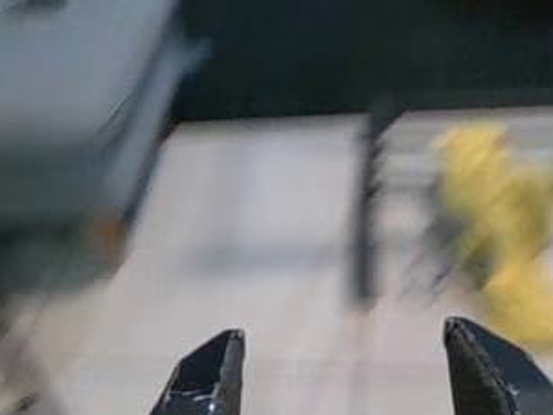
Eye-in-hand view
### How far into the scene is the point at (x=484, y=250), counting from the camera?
Approximately 95.3cm.

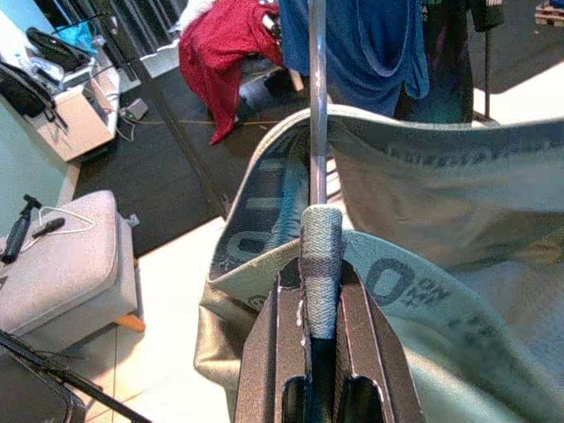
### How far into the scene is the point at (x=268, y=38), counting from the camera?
Approximately 157.2cm.

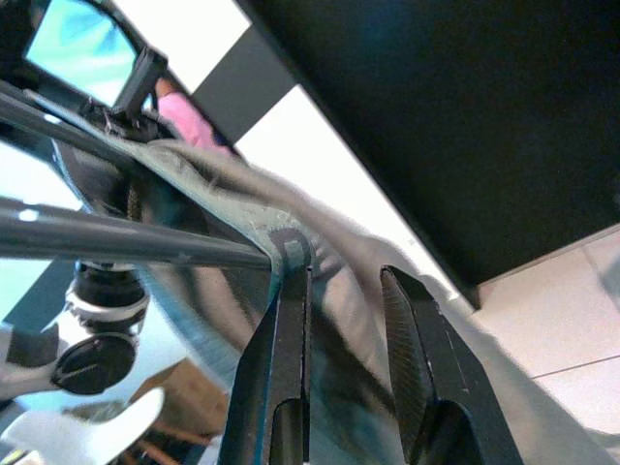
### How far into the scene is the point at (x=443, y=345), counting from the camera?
Approximately 7.6cm.

